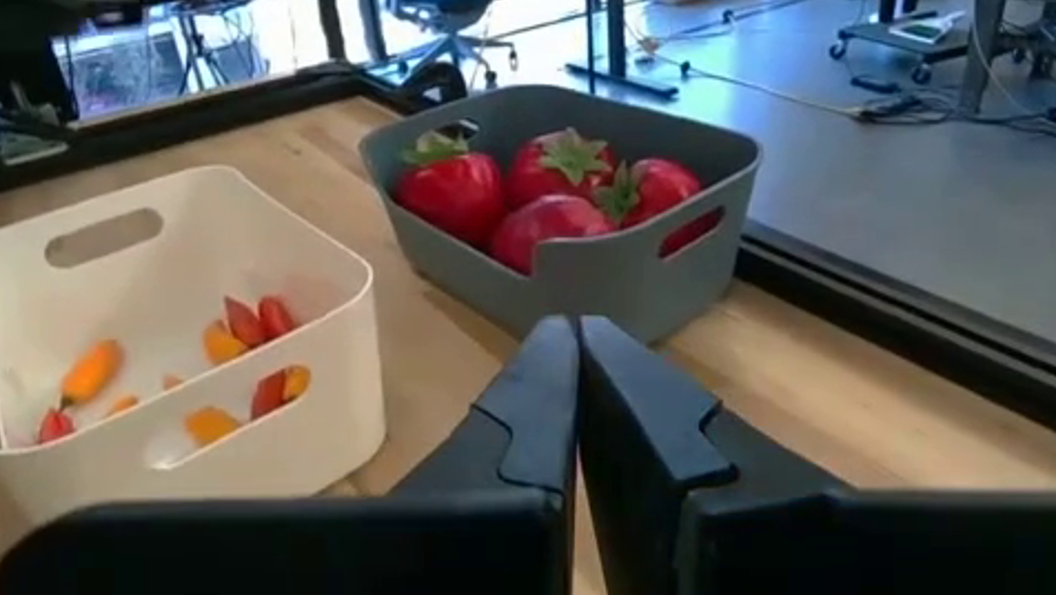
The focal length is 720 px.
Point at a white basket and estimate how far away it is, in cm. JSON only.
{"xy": [225, 243], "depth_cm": 40.5}
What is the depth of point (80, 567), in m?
0.034
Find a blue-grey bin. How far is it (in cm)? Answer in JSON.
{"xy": [604, 276], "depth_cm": 30.2}
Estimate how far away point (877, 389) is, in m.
0.312
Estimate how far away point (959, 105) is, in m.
2.945
